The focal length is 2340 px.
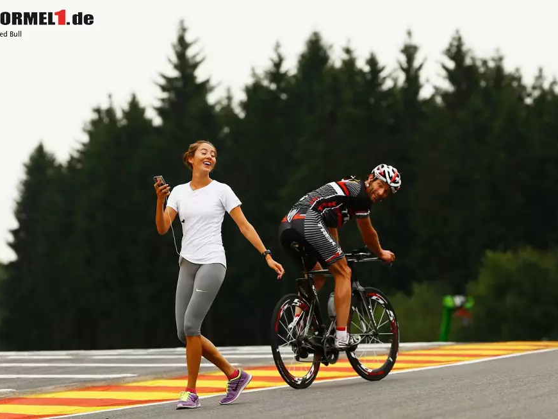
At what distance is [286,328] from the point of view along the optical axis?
65.5 feet

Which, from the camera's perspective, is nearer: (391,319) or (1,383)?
(391,319)

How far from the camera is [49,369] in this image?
28.6 metres

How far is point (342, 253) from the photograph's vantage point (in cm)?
2020

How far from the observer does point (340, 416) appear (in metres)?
15.8

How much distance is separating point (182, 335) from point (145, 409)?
0.82 meters

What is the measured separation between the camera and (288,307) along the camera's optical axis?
65.5 feet

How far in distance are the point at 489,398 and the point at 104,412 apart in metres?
3.48

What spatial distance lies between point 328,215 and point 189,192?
219 cm

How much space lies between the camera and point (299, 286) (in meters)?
20.2

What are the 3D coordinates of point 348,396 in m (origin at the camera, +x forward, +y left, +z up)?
(18.20, -0.54, -1.46)

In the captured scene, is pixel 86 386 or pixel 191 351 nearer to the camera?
pixel 191 351

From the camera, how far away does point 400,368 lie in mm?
24134

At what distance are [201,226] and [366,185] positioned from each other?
2.64 m

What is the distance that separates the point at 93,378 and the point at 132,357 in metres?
6.86

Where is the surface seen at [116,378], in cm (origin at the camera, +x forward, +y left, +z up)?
(2495, 173, -180)

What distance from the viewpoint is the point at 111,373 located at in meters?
26.5

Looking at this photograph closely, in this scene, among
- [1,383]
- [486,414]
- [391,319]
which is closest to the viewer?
[486,414]

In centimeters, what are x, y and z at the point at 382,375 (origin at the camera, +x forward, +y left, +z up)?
(2121, -94, -151)

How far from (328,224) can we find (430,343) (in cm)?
1217

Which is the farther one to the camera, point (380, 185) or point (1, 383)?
point (1, 383)

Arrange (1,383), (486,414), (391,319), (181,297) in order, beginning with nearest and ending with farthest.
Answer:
(486,414), (181,297), (391,319), (1,383)

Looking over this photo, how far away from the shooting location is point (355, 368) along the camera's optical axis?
20715mm
